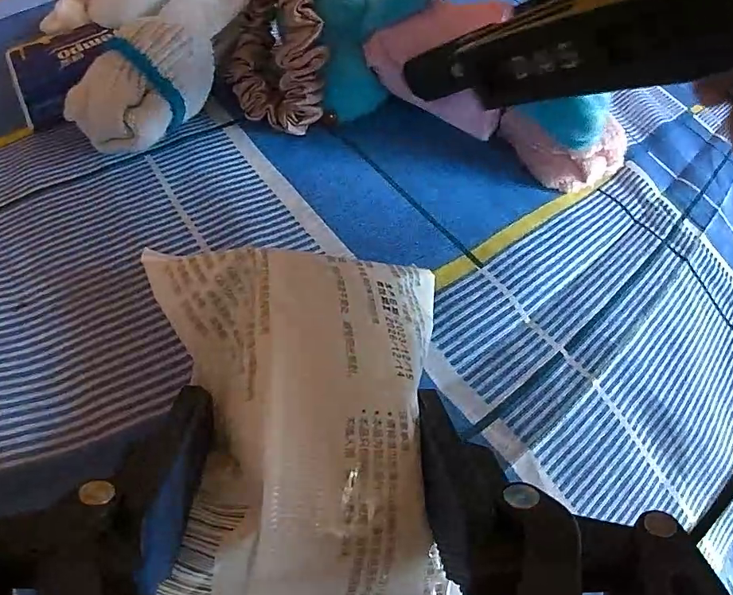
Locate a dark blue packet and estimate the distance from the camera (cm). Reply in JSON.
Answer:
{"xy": [48, 68], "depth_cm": 16.3}

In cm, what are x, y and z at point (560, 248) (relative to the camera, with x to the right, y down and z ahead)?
(7.9, -1.9, 18.6)

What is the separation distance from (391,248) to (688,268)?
14.7 centimetres

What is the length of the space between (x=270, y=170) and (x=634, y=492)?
0.17 metres

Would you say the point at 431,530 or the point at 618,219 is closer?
the point at 431,530

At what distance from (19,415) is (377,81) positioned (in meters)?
0.18

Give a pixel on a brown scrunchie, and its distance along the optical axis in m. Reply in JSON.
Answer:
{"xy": [279, 60], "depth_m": 0.170}

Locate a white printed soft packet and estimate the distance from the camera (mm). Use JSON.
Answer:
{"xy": [319, 457], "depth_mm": 95}

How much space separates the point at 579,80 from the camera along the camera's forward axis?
0.293ft

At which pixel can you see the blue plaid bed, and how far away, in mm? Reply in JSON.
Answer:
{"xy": [590, 354], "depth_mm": 158}

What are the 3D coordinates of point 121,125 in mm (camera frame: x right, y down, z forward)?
(-85, -60, 149)

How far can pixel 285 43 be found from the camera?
17.0 cm

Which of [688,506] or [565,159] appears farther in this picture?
[565,159]

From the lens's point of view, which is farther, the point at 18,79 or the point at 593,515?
the point at 18,79

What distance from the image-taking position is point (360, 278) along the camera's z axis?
0.402 ft

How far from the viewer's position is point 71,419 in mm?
111

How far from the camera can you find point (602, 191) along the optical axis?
0.710 feet

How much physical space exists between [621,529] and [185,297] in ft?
0.38

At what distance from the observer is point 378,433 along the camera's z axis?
0.10 m

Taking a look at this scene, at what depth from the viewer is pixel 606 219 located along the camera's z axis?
8.03 inches

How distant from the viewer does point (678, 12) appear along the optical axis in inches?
2.55
